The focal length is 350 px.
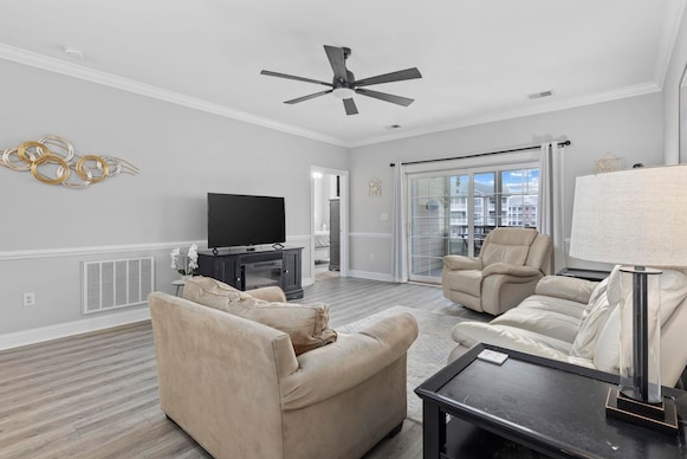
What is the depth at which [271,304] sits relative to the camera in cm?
164

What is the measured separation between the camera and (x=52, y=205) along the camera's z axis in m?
3.62

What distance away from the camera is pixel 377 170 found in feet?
22.3

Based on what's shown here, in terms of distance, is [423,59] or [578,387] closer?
[578,387]

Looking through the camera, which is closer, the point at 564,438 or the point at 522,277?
the point at 564,438

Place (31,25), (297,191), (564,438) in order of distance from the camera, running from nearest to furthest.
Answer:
1. (564,438)
2. (31,25)
3. (297,191)

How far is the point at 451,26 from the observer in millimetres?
2857

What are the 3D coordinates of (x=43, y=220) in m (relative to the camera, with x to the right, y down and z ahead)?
(-2.97, -0.09, 3.56)

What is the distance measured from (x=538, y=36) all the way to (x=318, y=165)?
13.7 feet

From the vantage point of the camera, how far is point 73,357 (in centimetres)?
314

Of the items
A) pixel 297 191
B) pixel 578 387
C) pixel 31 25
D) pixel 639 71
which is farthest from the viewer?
pixel 297 191

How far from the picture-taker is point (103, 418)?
7.24ft

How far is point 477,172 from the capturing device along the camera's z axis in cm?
558

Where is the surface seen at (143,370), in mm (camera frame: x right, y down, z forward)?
(-1586, 1120, 2868)

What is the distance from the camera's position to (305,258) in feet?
20.5

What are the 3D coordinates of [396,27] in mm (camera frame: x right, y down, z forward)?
(444, -1673, 2875)

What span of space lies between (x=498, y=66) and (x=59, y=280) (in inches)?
198

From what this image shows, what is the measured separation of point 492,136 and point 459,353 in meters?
4.45

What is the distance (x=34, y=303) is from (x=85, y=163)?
146 centimetres

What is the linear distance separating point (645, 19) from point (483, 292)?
2844mm

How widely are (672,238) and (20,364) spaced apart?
4237mm

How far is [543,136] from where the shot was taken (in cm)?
491

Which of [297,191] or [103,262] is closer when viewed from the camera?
[103,262]
